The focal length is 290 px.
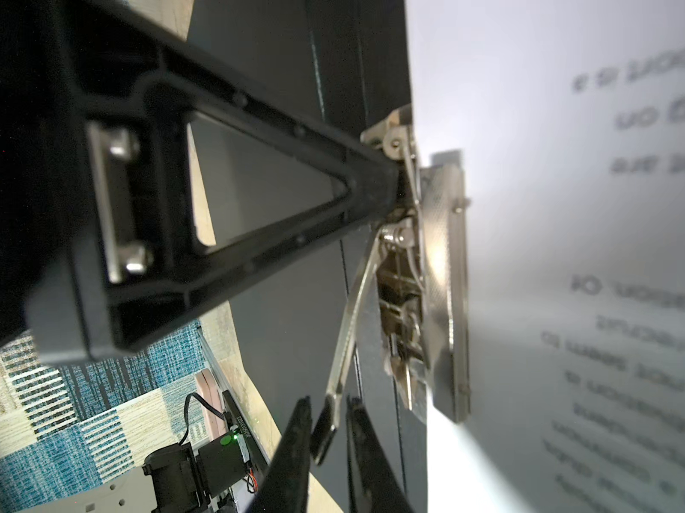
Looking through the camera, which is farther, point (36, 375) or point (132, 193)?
point (36, 375)

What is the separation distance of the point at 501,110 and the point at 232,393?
518 millimetres

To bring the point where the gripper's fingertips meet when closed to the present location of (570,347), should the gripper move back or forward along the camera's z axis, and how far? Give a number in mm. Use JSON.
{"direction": "back", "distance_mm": 29}

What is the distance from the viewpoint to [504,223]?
69mm

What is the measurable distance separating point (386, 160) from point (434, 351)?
0.194ft

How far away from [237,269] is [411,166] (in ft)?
0.182

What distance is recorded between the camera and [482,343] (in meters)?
0.084

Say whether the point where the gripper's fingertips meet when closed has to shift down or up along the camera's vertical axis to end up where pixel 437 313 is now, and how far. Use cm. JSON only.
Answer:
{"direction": "up", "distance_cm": 3.3}

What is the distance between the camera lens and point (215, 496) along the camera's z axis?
1.237ft

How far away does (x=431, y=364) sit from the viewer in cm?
9.9

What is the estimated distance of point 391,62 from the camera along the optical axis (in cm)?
8.1

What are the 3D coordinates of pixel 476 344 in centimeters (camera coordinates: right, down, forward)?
(3.8, 2.4, 8.6)

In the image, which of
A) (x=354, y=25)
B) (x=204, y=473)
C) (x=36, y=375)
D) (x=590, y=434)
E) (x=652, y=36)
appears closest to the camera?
(x=652, y=36)

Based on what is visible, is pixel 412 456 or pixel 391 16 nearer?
pixel 391 16

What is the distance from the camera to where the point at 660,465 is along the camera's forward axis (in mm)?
59

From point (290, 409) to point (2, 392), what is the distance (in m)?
0.617

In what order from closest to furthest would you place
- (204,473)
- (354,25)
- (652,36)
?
1. (652,36)
2. (354,25)
3. (204,473)

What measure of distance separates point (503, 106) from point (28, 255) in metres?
0.096

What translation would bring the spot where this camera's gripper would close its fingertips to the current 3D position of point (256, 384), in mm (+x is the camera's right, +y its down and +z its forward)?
(-91, 83, 223)

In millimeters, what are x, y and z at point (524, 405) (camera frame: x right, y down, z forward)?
(47, 37, 78)

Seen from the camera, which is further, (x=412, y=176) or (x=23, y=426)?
(x=23, y=426)

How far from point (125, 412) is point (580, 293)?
0.813m

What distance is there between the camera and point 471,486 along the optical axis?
10.1 cm

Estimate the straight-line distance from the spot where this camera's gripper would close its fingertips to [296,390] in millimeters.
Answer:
140

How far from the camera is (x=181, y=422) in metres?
0.680

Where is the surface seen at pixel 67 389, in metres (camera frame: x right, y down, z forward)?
(-0.536, 0.242, 0.539)

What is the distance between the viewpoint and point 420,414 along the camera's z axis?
0.113 metres
